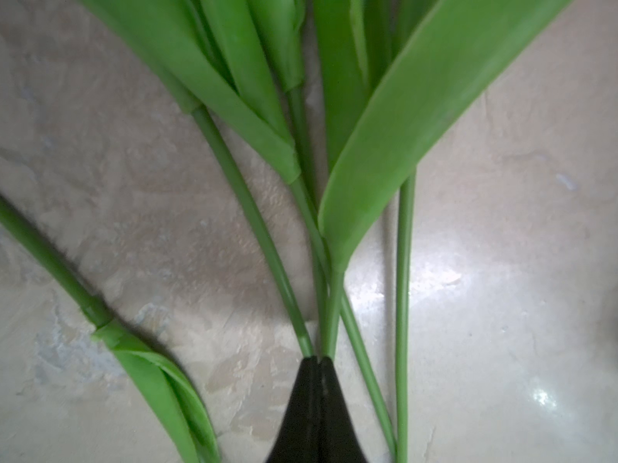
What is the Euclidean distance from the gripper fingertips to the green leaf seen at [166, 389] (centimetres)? 6.7 cm
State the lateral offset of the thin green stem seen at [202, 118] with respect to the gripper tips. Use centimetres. 3.4 cm to the left
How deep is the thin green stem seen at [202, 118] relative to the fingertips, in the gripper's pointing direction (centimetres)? 2.5 cm
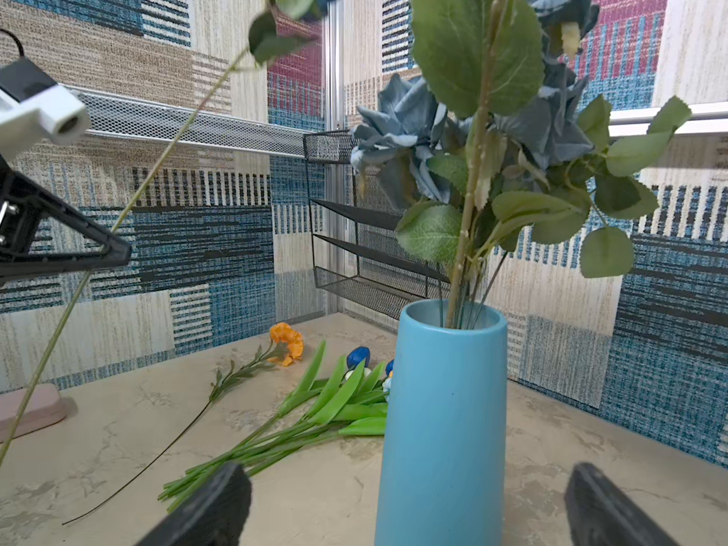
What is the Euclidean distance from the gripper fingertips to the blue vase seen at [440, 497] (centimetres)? 15.9 cm
